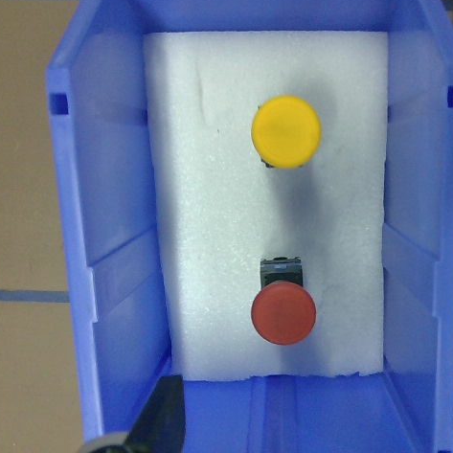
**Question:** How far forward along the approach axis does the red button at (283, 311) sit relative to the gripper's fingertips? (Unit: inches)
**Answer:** roughly 3.9 in

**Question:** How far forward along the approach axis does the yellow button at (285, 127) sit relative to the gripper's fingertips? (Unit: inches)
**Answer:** roughly 3.7 in

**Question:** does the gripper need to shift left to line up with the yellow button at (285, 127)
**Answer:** yes

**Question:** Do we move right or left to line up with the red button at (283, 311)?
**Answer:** left

